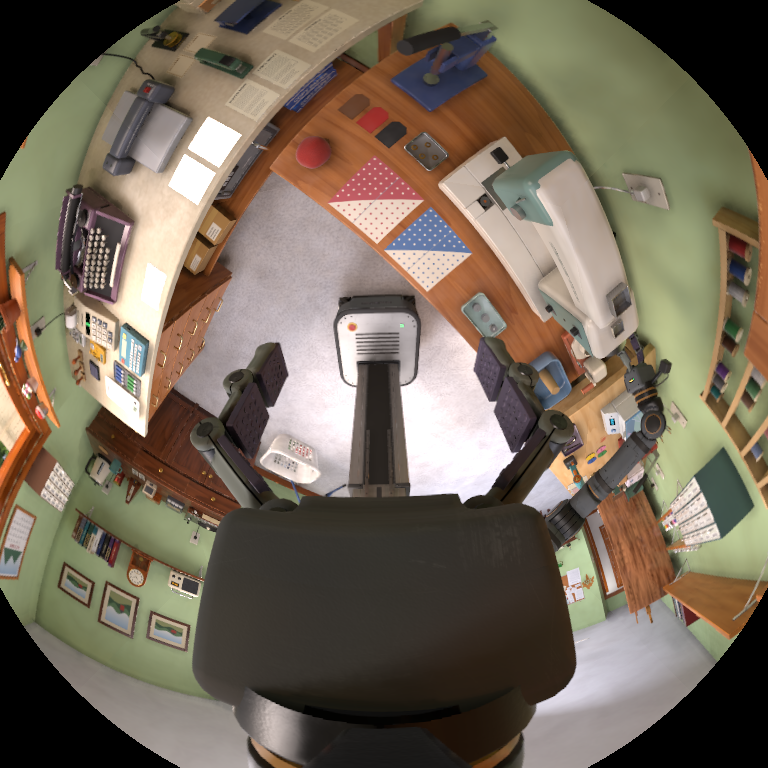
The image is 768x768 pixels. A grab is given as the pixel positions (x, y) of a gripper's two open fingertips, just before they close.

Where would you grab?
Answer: [[301, 169], [329, 137]]

